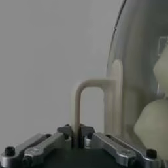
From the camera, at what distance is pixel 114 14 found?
535 mm

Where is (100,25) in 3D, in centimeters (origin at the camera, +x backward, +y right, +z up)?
(-53.4, 3.9, 14.4)

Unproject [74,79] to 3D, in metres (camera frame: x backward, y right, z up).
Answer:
(-0.540, -0.026, 0.012)

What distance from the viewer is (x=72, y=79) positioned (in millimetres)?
541

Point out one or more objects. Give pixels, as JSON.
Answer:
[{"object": "handle", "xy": [78, 101]}]

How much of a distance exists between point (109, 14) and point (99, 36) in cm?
6.1

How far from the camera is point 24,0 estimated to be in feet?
1.67

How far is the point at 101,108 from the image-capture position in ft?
1.81

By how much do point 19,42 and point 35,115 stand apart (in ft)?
0.61

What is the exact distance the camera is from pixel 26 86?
1.742 ft

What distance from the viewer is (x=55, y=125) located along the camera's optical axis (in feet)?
1.76

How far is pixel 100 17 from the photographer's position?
532mm

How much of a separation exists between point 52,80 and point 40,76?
0.03 m

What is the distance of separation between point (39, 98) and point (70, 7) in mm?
238

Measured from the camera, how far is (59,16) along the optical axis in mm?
522
